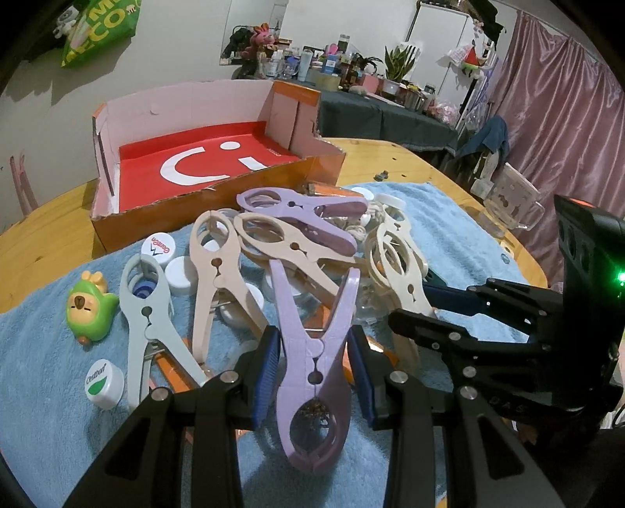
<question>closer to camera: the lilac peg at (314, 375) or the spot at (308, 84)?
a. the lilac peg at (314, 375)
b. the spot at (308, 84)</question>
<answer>a.</answer>
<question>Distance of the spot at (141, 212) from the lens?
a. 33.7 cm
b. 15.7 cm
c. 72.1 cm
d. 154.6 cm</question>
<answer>b.</answer>
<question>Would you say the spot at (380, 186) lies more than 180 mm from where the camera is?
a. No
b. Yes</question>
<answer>b.</answer>
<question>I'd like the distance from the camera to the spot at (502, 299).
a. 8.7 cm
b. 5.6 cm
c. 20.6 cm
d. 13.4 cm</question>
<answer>d.</answer>
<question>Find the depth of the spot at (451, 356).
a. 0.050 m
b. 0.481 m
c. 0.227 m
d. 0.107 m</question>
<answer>d.</answer>
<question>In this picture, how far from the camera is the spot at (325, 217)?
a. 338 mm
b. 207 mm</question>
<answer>b.</answer>
